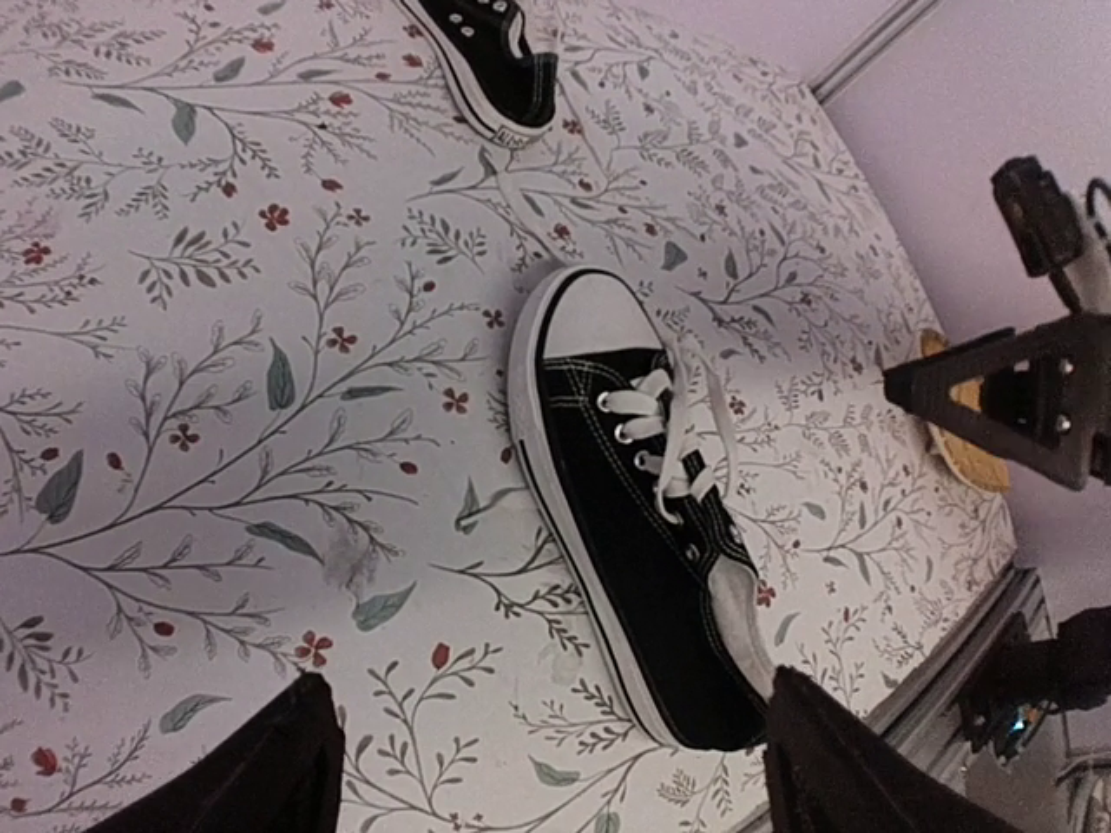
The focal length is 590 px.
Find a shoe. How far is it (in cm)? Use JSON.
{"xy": [622, 485], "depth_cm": 27.0}
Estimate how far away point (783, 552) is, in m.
0.351
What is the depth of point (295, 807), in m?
0.076
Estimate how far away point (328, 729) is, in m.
0.090
